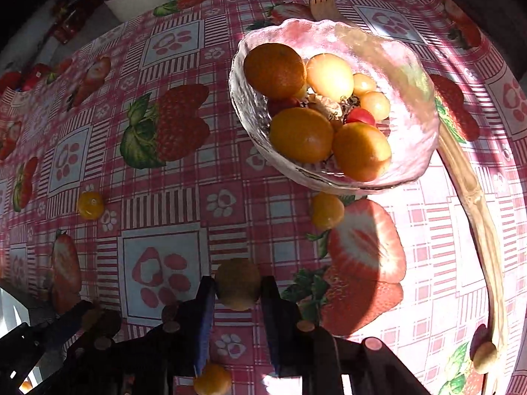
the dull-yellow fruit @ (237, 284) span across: 0.022 meters
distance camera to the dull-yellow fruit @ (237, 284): 0.108 meters
